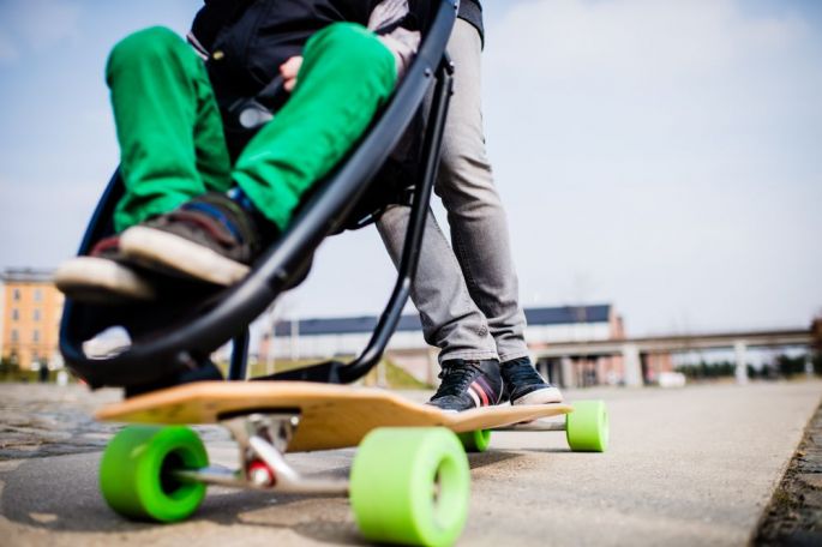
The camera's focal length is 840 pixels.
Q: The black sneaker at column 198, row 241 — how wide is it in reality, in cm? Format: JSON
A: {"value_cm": 7.9}
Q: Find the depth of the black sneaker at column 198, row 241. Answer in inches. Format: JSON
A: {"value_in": 31.0}
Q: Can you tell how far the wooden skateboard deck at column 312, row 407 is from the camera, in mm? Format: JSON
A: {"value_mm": 837}
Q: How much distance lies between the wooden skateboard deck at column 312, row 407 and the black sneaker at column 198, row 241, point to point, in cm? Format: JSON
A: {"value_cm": 19.8}
